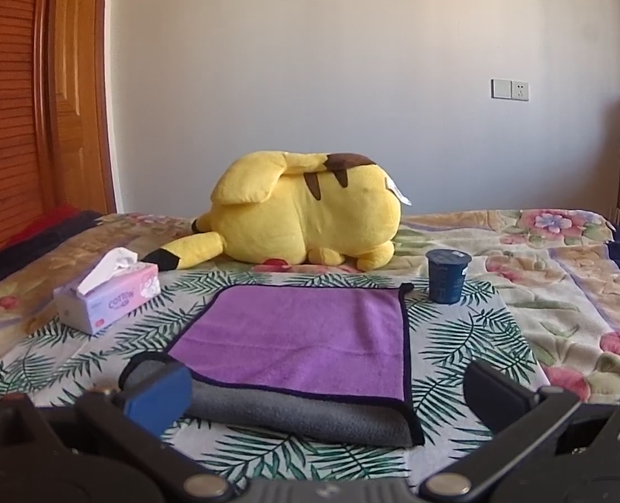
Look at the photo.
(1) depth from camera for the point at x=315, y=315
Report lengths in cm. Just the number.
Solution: 54.6
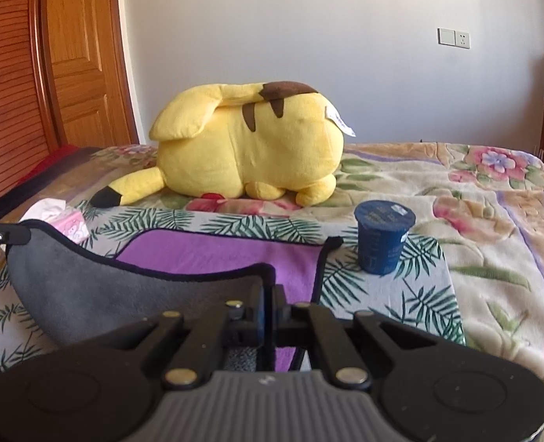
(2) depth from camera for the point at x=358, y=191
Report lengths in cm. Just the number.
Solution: 53.4
